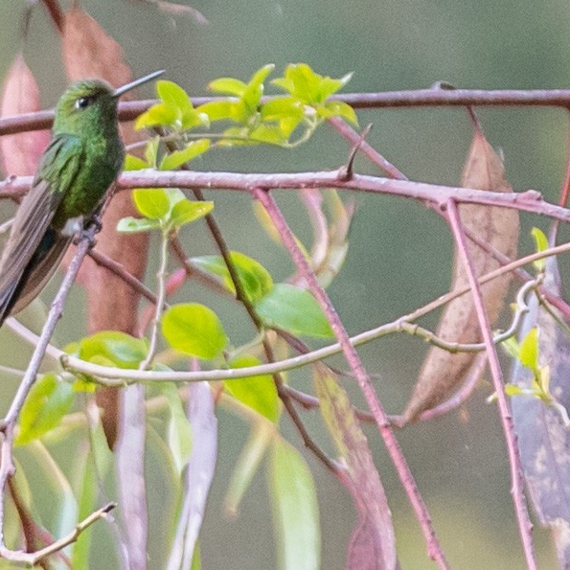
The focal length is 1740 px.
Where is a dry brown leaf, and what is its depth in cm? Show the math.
Location: (120, 248)
Edges: (81, 9), (110, 445)
Size in the image = sqrt((110 - 81)^2 + (445 - 9)^2) = 437 px
Real size ≈ 15.8 cm
Depth = focal length * real size / size in the image = 1740 * 15.8 / 437 = 62.9 cm
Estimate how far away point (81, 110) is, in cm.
59.0
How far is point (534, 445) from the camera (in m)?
0.525
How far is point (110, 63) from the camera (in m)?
0.674
